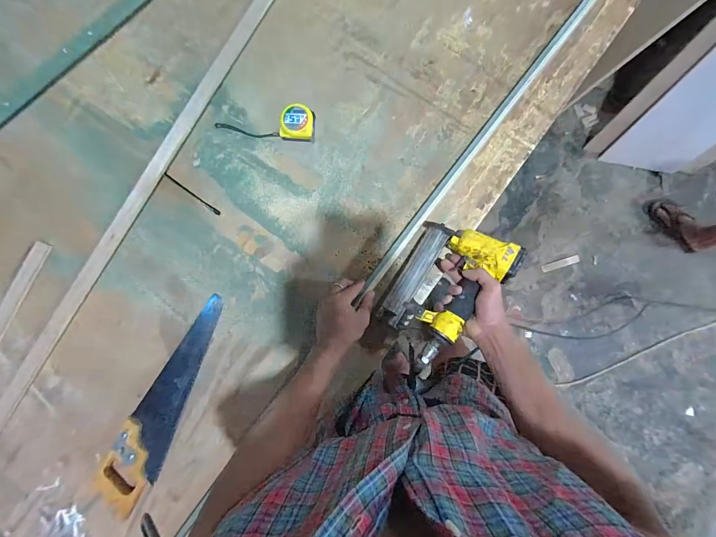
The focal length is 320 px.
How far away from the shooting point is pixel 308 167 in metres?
0.636

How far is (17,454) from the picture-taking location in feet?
1.984

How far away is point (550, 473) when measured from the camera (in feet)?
0.946

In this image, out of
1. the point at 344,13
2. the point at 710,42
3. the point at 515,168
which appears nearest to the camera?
the point at 515,168

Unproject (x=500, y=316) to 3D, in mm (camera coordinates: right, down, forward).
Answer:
(217, 73, 483)

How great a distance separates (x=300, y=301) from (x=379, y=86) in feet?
1.515

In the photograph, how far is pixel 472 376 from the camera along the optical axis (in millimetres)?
612

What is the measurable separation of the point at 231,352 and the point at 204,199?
0.311 m

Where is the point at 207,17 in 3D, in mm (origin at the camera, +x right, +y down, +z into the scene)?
(-338, -562, 707)

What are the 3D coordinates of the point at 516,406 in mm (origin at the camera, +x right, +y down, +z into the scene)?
(210, 182, 419)

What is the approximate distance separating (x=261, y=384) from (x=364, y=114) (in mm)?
569

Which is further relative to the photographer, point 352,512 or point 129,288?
point 129,288

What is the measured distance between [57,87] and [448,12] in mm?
826

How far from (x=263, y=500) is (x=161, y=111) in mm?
719

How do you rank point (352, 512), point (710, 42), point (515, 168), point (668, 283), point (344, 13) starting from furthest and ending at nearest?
point (668, 283)
point (710, 42)
point (344, 13)
point (515, 168)
point (352, 512)

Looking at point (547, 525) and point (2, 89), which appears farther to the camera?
point (2, 89)

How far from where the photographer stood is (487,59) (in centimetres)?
63.5

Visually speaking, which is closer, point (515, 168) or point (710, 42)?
point (515, 168)

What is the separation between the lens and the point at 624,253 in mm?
1381

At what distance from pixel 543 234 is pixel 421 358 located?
120.1 cm

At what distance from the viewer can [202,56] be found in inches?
26.99

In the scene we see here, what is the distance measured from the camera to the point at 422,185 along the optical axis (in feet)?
2.045

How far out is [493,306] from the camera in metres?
0.491
